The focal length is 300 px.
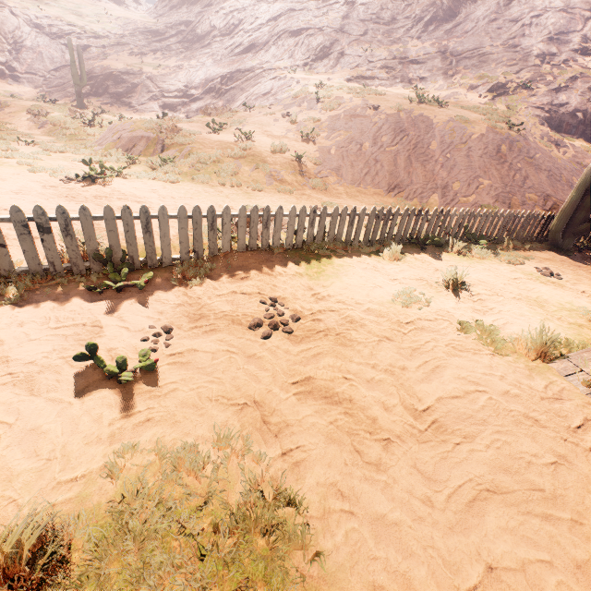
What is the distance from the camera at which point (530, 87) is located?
20.2 metres

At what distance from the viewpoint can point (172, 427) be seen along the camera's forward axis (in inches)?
102

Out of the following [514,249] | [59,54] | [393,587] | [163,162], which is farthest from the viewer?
[59,54]

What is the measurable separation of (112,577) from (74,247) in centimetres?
402

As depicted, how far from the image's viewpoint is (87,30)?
121ft

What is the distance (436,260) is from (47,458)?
7.06 meters

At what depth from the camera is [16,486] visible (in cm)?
201

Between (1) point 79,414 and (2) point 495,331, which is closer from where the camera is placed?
(1) point 79,414

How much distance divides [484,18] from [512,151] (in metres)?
26.7

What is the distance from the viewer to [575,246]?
982cm

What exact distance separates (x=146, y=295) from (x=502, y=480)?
4562 mm

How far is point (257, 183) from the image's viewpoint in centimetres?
1084

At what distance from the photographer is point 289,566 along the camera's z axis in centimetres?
187

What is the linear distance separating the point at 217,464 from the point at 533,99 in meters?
27.1

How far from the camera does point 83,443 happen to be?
233 centimetres

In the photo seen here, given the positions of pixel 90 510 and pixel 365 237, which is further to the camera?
pixel 365 237

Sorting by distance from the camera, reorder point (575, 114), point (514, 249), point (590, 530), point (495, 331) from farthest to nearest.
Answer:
1. point (575, 114)
2. point (514, 249)
3. point (495, 331)
4. point (590, 530)

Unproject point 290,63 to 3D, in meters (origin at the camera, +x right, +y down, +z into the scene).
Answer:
(-0.48, -22.08, 28.09)

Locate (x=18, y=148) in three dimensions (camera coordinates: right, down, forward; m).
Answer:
(-11.67, -6.21, 12.47)

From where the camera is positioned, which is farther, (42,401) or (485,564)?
(42,401)

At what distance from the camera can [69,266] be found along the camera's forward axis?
4348mm

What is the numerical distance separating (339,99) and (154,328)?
1878 cm

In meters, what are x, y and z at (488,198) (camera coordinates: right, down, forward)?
(7.61, -3.83, 11.62)
